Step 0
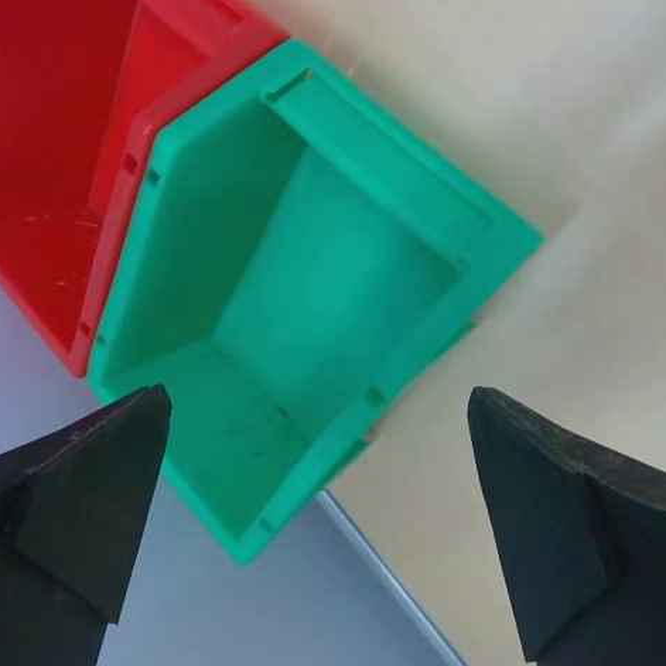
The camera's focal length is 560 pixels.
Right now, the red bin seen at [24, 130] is 238 mm from the gripper tips.
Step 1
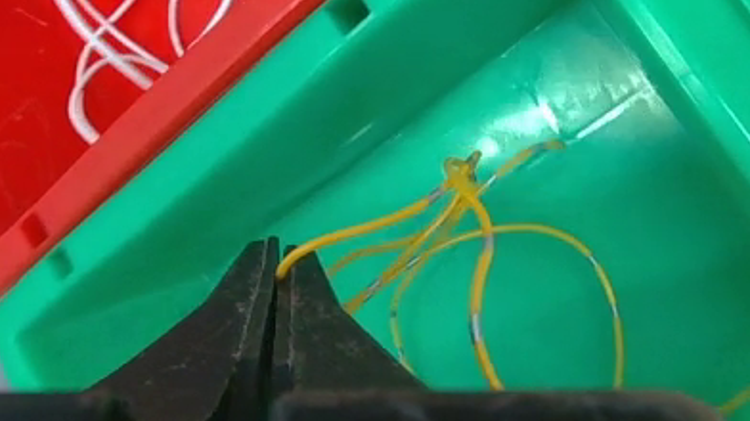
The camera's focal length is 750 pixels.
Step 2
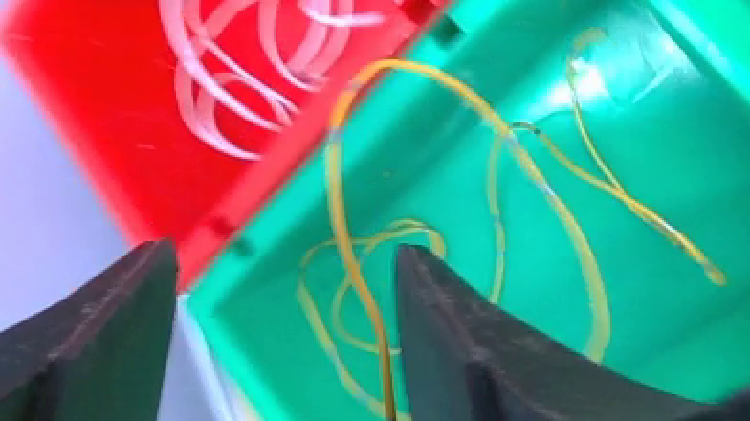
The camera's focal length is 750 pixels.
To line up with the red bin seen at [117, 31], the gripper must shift left.
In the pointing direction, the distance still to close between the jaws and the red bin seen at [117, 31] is 136 mm.
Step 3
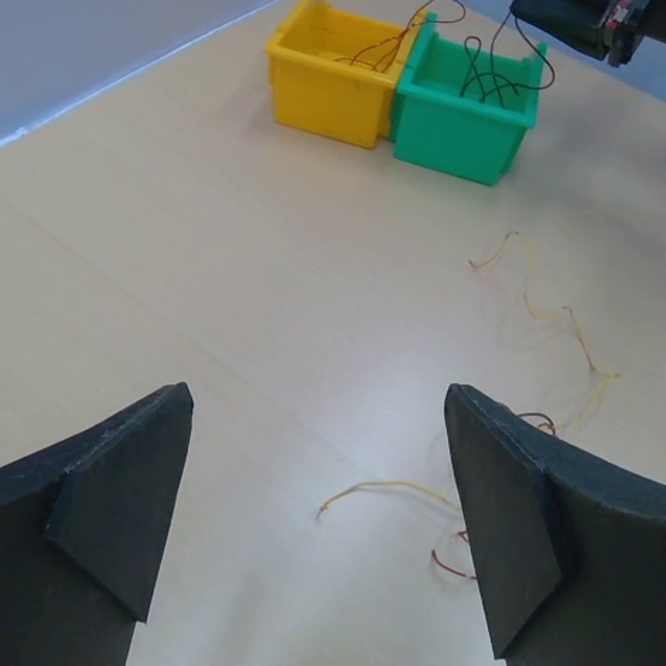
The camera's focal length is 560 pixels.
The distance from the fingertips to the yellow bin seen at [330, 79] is 409 mm.
